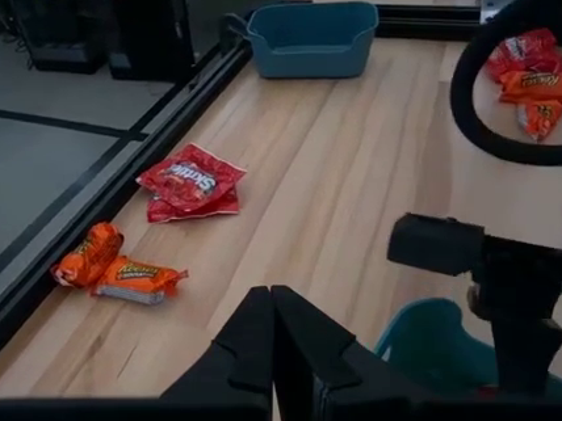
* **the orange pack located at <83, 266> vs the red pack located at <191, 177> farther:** The red pack
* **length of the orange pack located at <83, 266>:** 60 millimeters
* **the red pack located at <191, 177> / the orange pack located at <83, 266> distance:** 125 millimeters
